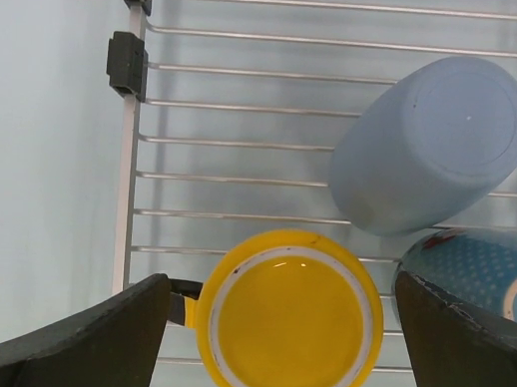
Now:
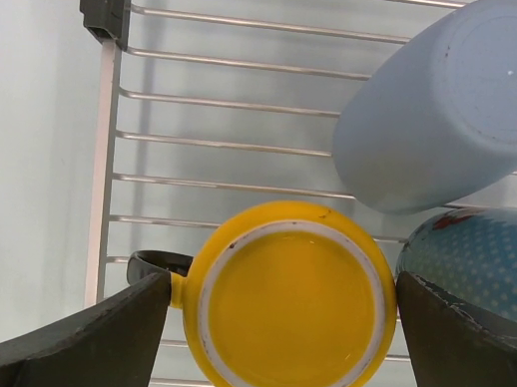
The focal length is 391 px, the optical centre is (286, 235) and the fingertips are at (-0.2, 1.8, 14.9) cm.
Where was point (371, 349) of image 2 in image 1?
[362, 357]
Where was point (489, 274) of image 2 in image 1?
[467, 287]
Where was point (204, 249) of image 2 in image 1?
[212, 275]
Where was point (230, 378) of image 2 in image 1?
out of view
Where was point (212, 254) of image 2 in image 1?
[219, 279]
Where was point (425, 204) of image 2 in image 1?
[414, 227]
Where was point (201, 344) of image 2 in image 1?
[212, 358]
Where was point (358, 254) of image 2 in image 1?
[345, 274]
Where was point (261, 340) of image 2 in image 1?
[266, 349]
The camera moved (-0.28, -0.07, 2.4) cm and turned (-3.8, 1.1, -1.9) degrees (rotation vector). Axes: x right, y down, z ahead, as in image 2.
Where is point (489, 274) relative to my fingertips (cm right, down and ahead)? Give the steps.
Same point in image 1: (467, 287)
Lens distortion: small
With the camera's turn undone = (467, 287) rotated by (3.8, -1.1, 1.9) degrees = (455, 266)
Disparity in x = 455 - 489 = -34 px
Pixels from centre = 455 - 286 = 169 px
Depth = (focal length * move right - pixels from centre * move ahead) / disparity = (391 * (-0.28) - 169 * 2.4) / (-34) = (-109.48 - 405.6) / (-34) = -515.08 / (-34) = 15.1 cm
Right of the camera = (x - centre x) * depth / focal length = (489 - 286) * 15.1 / 391 = 7.8 cm
Down from the camera = (y - centre y) * depth / focal length = (274 - 235) * 15.1 / 391 = 1.5 cm
Offset = (right, down, depth) - fingertips = (7.8, 1.5, 15.1) - (-0.2, 1.8, 14.9) = (8.0, -0.3, 0.2) cm
If I closed now, would that point be between the fingertips? no
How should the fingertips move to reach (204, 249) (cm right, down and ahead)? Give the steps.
Same point in image 1: (212, 275)
Lens distortion: small
With the camera's turn undone = (212, 275) rotated by (3.8, -1.1, 1.9) degrees = (204, 246)
Disparity in y = 246 - 249 = -3 px, too small to triangulate
Depth by eye ~ 14.4 cm
Right of the camera = (x - centre x) * depth / focal length = (204 - 286) * 14.4 / 391 = -3.0 cm
Down from the camera = (y - centre y) * depth / focal length = (249 - 235) * 14.4 / 391 = 0.5 cm
Offset = (right, down, depth) - fingertips = (-3.0, 0.5, 14.4) - (-0.2, 1.8, 14.9) = (-2.8, -1.3, -0.5) cm
If I closed now, would that point be between the fingertips? maybe
